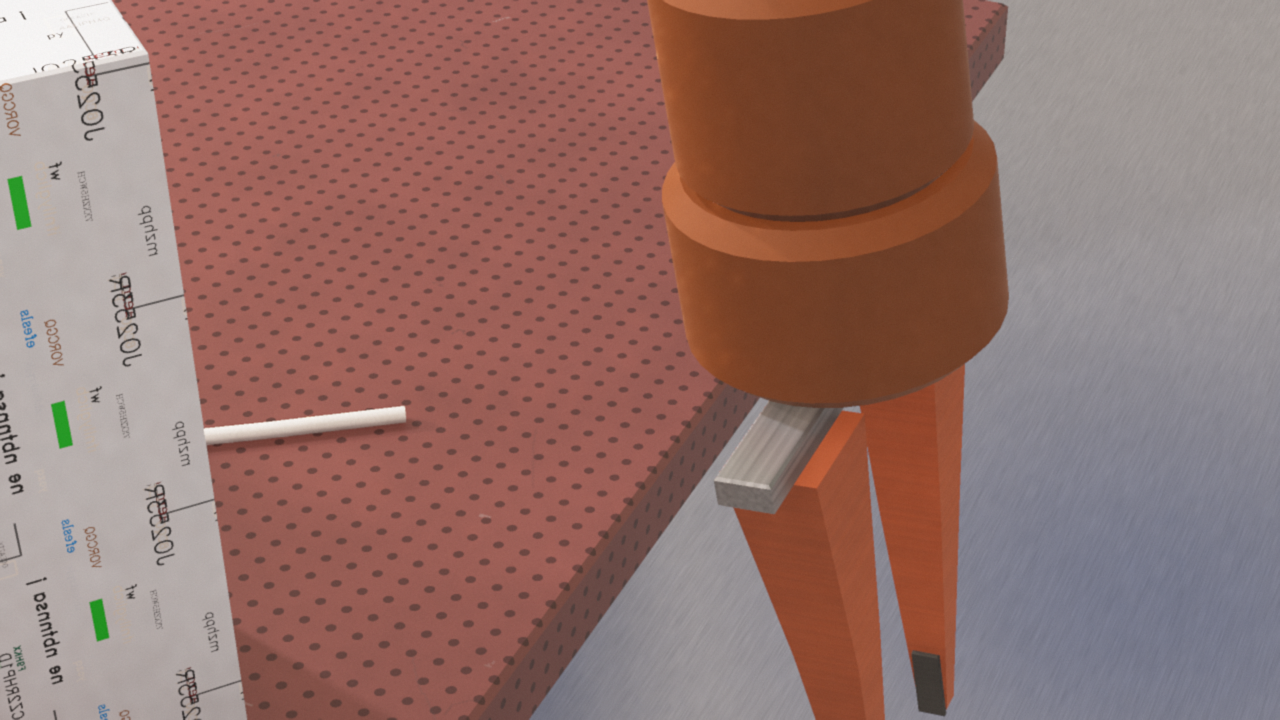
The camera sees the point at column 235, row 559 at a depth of 66 cm.
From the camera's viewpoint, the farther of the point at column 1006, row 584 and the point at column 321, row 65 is the point at column 1006, row 584.
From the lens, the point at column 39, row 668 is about 55 cm away.
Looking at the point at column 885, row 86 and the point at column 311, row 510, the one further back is the point at column 311, row 510.
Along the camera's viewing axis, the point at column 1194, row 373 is 206 cm out.
